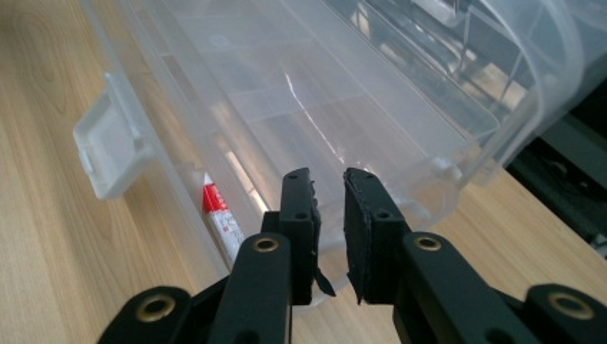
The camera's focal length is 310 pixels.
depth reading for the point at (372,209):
8 cm.
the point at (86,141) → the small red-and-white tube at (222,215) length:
11 cm.
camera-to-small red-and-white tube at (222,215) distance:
25 cm.
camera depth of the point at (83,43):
35 cm.
